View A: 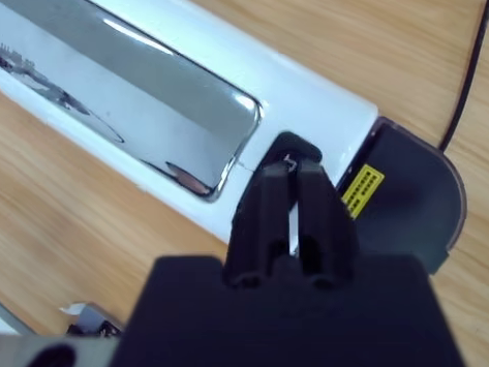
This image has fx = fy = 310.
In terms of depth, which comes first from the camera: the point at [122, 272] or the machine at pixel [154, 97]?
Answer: The machine at pixel [154, 97] is nearer.
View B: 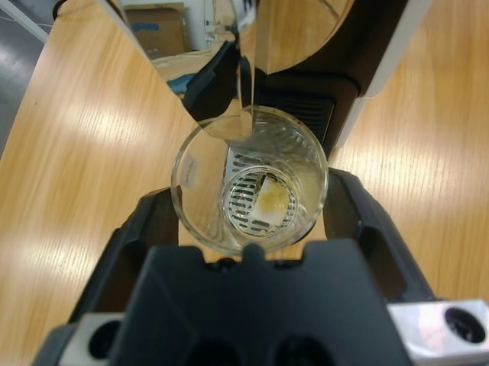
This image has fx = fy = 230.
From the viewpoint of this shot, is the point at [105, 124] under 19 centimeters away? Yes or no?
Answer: no
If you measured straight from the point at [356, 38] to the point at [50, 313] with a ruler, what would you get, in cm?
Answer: Roughly 35 centimeters.
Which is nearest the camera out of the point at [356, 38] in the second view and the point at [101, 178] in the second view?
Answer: The point at [356, 38] in the second view.
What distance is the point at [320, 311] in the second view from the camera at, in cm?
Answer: 4 centimeters or so.
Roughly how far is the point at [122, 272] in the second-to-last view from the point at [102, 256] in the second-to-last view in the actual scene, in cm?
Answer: Around 4 centimeters, point to point.
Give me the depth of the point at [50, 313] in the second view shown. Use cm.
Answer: Close to 24 centimeters.
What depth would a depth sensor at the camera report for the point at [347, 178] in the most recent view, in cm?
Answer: Depth: 10 centimeters.
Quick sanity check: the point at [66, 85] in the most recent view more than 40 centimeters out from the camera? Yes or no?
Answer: no
